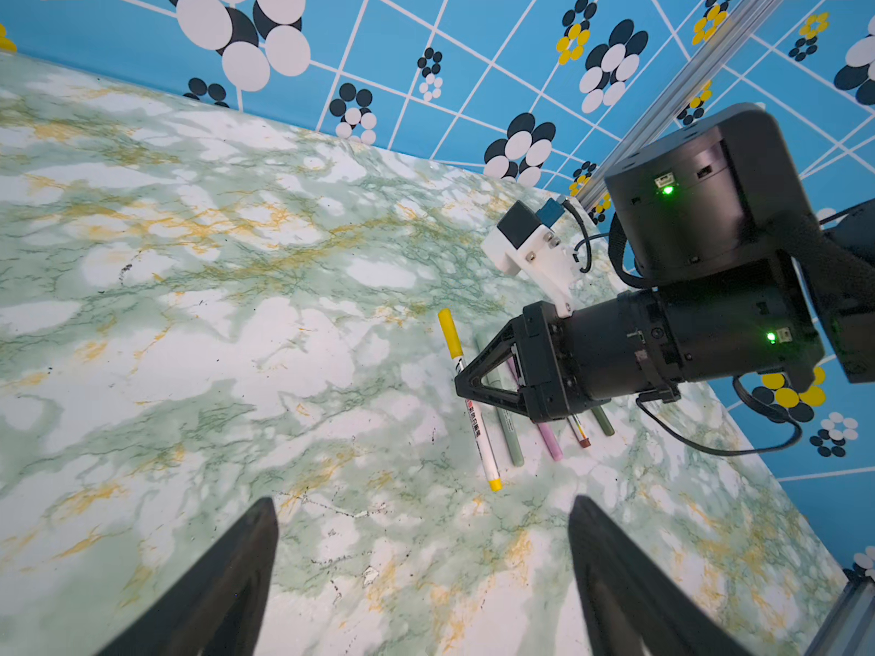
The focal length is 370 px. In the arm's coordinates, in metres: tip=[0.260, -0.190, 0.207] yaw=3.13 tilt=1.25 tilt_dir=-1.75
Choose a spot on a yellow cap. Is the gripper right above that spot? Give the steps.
Yellow cap: at (444, 315)
Spot straight below the gripper: (276, 603)
Gap right in the image ≈ 0.098 m
Gap up in the image ≈ 0.210 m
Image right, in the arm's axes = (cos(yaw), sin(yaw)) = (cos(3.13), sin(3.13)) = (-1.000, 0.012)
Image up, in the arm's axes = (-sin(yaw), cos(yaw)) = (-0.012, -1.000)
Move = gap right × image right + gap up × image up = 0.098 × (-1.000, 0.012) + 0.210 × (-0.012, -1.000) = (-0.101, -0.209) m
New position = tip + move = (0.260, -0.190) + (-0.101, -0.209) = (0.159, -0.399) m
Length of the move = √((-0.101)² + (-0.209)²) = 0.232 m
Lined up (within 0.02 m)? 0.232 ≥ 0.02, so no
